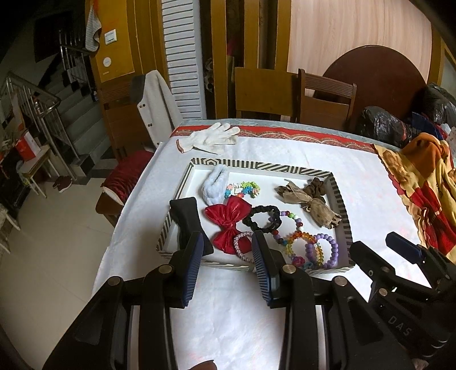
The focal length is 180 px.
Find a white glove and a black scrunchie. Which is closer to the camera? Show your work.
White glove: pixel (209, 140), depth ≈ 48.3 cm
Black scrunchie: pixel (247, 221), depth ≈ 31.0 cm
Comparison: 31.0 < 48.3
Closer: black scrunchie
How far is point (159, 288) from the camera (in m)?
0.064
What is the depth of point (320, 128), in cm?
57.2
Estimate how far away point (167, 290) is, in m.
0.068
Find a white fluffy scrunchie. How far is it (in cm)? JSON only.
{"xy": [214, 186], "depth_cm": 31.3}
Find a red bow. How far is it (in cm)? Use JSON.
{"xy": [222, 215], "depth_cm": 30.2}
